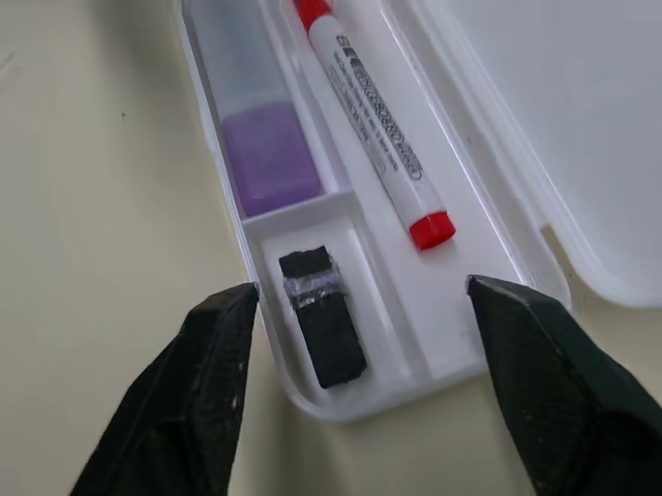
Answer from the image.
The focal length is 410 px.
**Question:** Find the tiny black stub. Give the pixel, then the depth in inches. Don't guess: give "None" if it isn't shown.
**Answer:** (323, 314), 4 inches

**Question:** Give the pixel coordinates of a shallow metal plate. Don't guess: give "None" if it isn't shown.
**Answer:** None

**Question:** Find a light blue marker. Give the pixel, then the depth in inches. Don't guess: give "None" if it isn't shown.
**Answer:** None

